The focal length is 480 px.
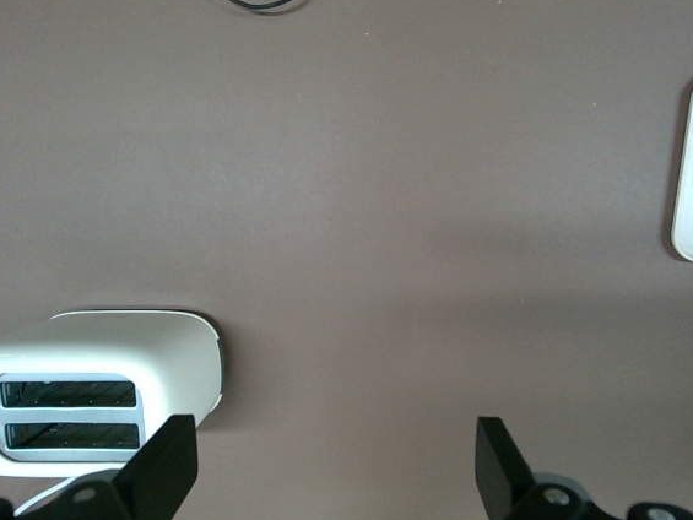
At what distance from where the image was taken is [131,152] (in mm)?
578

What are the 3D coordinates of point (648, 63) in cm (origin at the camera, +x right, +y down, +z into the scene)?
(34.8, -22.7, 53.1)

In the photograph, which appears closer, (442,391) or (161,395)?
(161,395)

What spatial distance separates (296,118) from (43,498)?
0.593m

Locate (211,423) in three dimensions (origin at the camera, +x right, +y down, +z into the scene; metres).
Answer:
(-0.172, 0.209, 0.611)

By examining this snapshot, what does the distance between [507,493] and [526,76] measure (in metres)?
0.532

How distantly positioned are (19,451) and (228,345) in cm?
22.8

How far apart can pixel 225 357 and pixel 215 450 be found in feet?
0.413

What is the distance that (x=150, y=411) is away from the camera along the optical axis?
440 millimetres

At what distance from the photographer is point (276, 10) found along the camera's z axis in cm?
54.9

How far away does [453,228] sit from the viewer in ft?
1.856

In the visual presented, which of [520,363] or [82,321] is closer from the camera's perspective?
[82,321]

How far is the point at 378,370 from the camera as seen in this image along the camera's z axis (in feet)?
1.937

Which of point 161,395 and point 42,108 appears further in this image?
point 42,108

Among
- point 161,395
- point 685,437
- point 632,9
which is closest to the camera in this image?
point 161,395

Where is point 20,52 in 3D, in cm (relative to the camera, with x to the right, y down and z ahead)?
(-38.2, -24.4, 57.2)

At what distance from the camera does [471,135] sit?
552mm

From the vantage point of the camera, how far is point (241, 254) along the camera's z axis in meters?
0.584

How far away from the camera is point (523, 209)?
1.831ft

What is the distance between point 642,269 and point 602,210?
88mm

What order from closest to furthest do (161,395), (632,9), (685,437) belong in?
(161,395) → (632,9) → (685,437)

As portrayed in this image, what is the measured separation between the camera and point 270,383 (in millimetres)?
600

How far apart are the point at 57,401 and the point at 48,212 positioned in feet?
0.810
